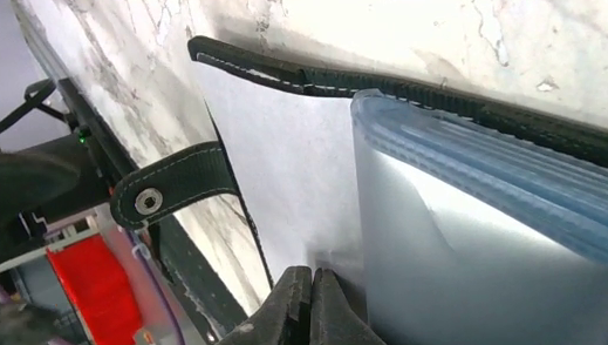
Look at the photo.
Prompt: Has pixel (190, 106) got more than 42 centimeters of space between it and the camera?
Response: no

Prompt: Along the viewing direction, how far away is pixel (410, 92), in centimetres? Digits only.
Response: 9.0

Prompt: i need the depth for pixel (468, 285)
[centimetres] Digits only.
Response: 7.8

Prompt: For this image, determine the depth of pixel (449, 128). [centimetres] Digits only.
Response: 7.9

Prompt: Work out how far pixel (72, 243) is from the camera's viewpoint. [centimetres] Digits only.
Response: 80.7

Prompt: the depth at pixel (561, 276), in centimetres? Digits only.
Response: 6.1

Prompt: What distance separates pixel (449, 128) from pixel (468, 285), in centimetres? Digits only.
Response: 2.5

